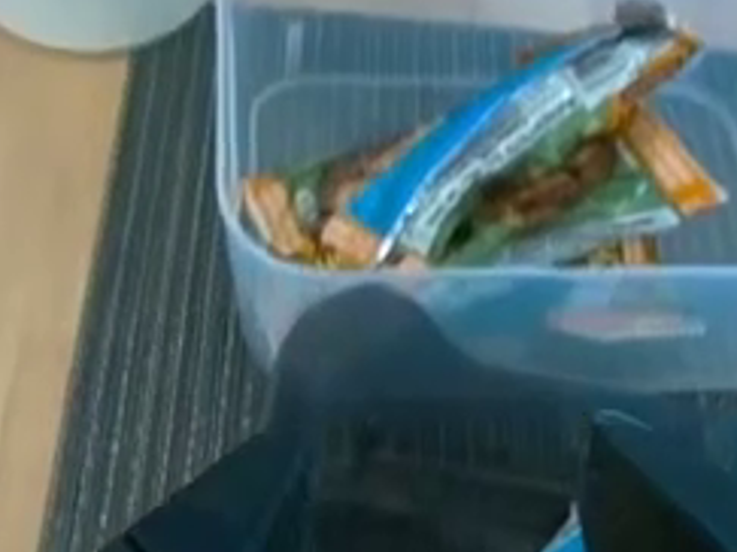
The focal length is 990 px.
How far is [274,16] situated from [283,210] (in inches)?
3.52

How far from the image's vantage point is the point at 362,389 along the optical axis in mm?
253

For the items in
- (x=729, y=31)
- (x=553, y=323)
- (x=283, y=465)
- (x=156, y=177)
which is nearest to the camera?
(x=283, y=465)

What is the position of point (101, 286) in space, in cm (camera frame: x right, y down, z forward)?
(-8.1, 0.3, 29.4)

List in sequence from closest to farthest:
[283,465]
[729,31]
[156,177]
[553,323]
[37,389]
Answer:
[283,465] → [553,323] → [37,389] → [156,177] → [729,31]

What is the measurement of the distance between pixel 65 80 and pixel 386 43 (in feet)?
0.378

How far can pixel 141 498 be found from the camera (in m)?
0.262

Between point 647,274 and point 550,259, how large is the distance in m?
0.062

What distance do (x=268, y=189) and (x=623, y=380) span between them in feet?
0.410

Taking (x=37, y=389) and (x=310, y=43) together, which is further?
(x=310, y=43)

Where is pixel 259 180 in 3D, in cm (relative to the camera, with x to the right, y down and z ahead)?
(-3.6, -3.1, 31.9)

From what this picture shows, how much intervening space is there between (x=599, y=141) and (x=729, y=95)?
3.88 inches

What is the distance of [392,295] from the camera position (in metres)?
0.216

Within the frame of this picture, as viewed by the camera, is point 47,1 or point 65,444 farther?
point 47,1

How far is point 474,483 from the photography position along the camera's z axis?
10.74 inches

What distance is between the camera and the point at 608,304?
9.27 inches

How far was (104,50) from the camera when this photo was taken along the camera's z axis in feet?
1.125

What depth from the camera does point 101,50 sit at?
0.342 m

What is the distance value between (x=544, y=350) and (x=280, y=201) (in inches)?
4.11

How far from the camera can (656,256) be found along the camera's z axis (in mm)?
300

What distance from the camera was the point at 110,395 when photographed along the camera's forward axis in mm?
276

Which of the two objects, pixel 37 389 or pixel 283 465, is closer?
pixel 283 465

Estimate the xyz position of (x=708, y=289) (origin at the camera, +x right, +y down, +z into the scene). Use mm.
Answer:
(79, 3, 234)
